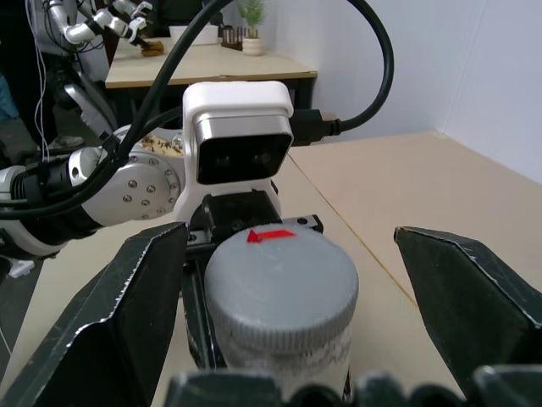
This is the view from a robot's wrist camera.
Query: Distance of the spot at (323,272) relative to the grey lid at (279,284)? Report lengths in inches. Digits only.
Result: 0.5
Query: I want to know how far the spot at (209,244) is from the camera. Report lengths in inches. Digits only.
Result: 5.8
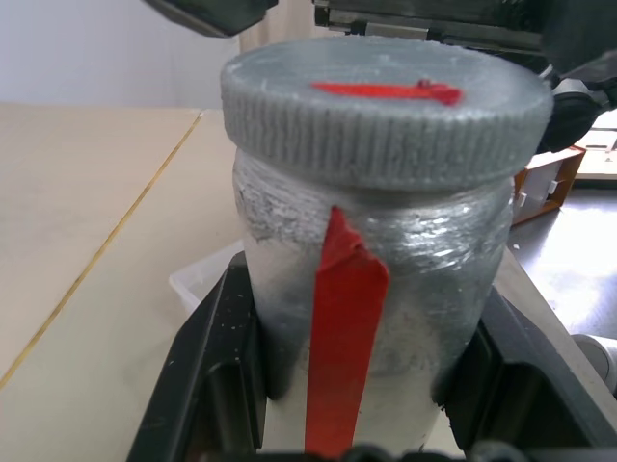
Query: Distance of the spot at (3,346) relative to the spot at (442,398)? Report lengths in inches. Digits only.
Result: 11.4
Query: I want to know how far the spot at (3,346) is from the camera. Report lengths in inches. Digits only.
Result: 9.7
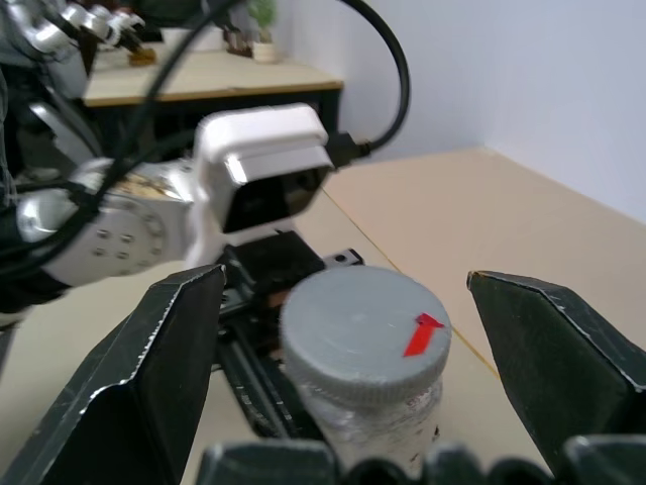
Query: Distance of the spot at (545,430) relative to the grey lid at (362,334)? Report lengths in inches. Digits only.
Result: 1.8
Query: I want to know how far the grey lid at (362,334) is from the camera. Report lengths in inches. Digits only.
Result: 4.1
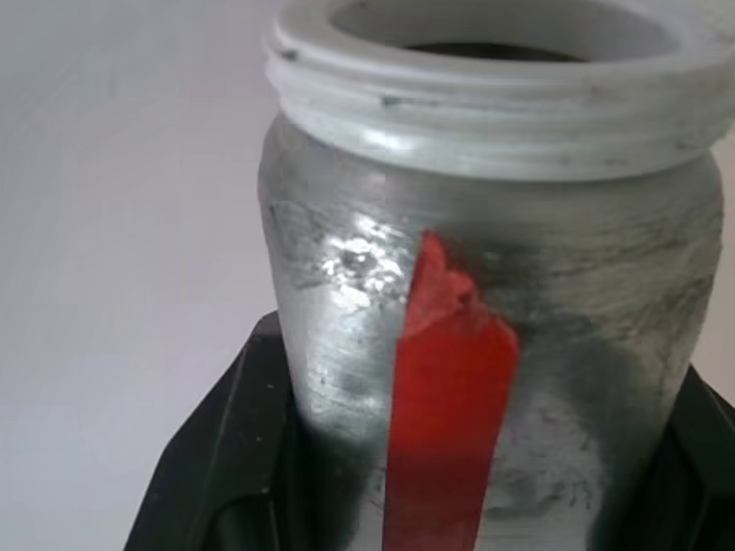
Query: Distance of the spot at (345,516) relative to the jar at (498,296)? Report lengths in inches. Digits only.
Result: 1.3
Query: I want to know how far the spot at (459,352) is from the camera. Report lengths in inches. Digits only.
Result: 2.2
